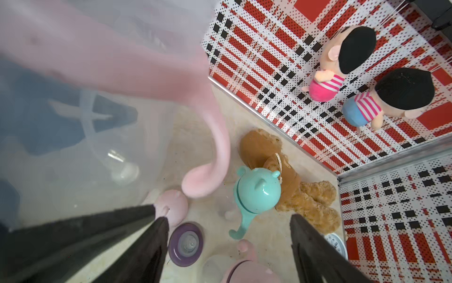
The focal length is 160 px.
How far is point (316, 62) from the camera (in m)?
0.483
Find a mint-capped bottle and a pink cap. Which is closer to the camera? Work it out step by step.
Mint-capped bottle: pixel (257, 189), depth ~ 25.1 cm
Pink cap: pixel (171, 205), depth ~ 29.7 cm
Depths: 25.1 < 29.7
Answer: mint-capped bottle
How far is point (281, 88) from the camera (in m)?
0.582
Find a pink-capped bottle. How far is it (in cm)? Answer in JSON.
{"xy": [246, 271], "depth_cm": 22.1}
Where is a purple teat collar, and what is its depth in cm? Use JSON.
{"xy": [186, 243], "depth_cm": 30.2}
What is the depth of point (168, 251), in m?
0.298
